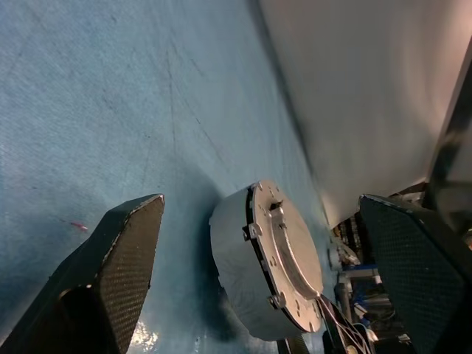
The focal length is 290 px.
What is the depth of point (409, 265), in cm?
7.4
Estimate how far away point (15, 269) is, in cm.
7.5
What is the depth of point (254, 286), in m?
0.145
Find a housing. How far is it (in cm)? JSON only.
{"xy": [236, 273], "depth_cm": 14.9}
